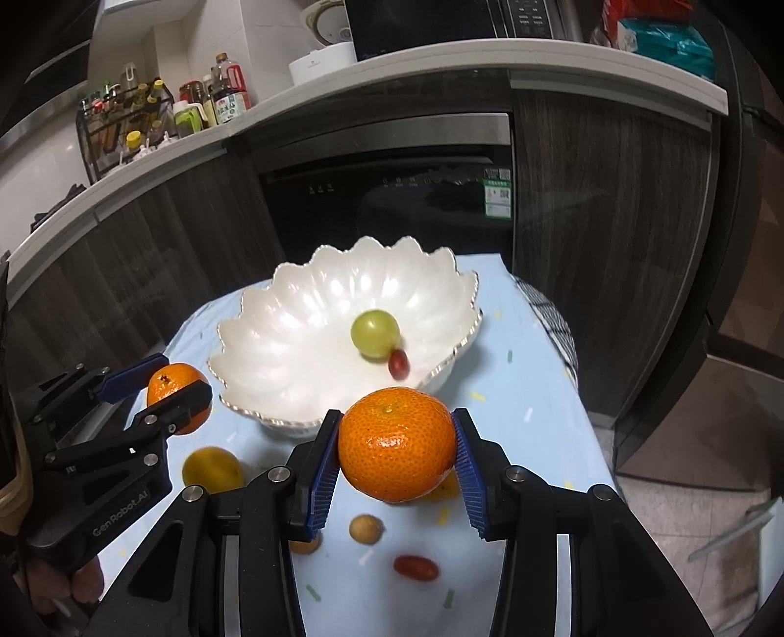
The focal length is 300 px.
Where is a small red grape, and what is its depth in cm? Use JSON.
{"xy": [398, 364], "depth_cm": 28.6}
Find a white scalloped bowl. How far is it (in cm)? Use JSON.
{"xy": [275, 343], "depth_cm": 35.3}
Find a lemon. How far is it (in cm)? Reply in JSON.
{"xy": [212, 467], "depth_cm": 19.9}
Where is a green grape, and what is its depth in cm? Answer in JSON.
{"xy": [374, 333], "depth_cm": 29.0}
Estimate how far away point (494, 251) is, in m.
0.494
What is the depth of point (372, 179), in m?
0.508
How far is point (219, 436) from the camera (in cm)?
27.3
